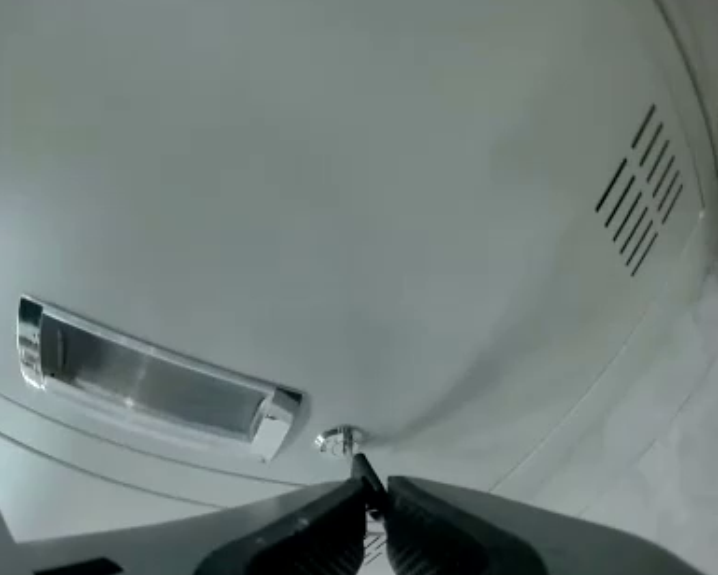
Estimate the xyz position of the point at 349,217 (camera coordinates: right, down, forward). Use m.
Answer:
(-0.003, -0.025, 0.102)

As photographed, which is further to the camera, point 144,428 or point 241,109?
point 144,428

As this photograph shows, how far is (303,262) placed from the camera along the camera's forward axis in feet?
0.342

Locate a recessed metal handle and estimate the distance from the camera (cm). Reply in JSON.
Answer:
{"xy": [148, 381], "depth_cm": 10.7}

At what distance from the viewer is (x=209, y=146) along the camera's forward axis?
85 millimetres

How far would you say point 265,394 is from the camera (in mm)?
120

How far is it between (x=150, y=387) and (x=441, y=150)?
0.517ft

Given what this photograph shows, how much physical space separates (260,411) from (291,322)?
50 millimetres

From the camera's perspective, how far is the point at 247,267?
3.98 inches

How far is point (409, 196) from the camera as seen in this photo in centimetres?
10.3

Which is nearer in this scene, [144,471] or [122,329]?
[122,329]

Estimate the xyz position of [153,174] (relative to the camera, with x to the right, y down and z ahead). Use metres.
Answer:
(-0.069, -0.040, 0.084)

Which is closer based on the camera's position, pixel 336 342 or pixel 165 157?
pixel 165 157

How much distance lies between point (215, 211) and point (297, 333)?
56mm

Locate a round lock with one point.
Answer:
(331,441)

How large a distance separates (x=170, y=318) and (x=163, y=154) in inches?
2.38

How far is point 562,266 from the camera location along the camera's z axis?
12.8 cm

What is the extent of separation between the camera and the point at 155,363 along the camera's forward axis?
0.345ft

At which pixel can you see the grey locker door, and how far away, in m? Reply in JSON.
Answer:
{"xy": [331, 135], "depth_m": 0.091}

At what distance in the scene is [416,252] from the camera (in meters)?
0.111

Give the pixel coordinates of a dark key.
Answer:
(364, 482)
